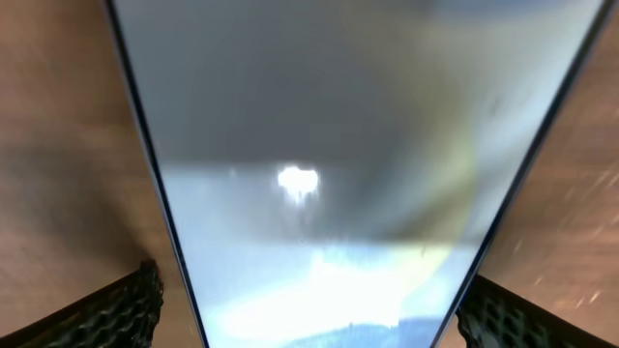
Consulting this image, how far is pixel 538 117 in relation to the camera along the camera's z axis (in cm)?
6.3

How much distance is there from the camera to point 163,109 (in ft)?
0.207

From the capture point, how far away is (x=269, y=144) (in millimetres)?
67

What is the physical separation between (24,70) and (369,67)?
0.220 feet

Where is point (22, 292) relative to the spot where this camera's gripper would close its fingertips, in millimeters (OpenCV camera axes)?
(-93, 5, 6)

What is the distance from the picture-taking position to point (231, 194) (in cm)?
7.5

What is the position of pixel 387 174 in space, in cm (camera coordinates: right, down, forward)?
(1.7, 0.0, 7.0)

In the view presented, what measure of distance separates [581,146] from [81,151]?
4.40 inches

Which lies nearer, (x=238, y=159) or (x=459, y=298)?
(x=238, y=159)

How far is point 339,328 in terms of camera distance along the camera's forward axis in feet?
0.343

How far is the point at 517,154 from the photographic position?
6.8 cm

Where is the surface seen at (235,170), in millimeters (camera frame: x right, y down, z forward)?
(-17, -1, 71)

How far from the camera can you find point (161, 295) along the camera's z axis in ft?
0.321

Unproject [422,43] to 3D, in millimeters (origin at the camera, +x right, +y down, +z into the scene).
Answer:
(20, -23, 55)

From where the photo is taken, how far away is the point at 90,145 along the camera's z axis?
0.230 ft

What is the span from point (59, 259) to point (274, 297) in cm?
6.5

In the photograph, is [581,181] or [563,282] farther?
[563,282]

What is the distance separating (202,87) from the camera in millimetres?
60

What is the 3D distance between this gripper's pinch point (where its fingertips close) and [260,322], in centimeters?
2.3

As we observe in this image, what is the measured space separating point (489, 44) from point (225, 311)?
10.0cm

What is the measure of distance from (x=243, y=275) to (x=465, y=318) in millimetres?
67

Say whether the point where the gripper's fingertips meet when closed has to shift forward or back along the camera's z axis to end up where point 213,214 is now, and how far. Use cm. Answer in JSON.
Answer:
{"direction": "back", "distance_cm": 1.7}

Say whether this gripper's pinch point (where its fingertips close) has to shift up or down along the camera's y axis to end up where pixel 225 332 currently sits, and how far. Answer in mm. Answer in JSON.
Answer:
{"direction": "down", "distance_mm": 20}

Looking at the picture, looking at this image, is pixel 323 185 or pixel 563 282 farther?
pixel 563 282
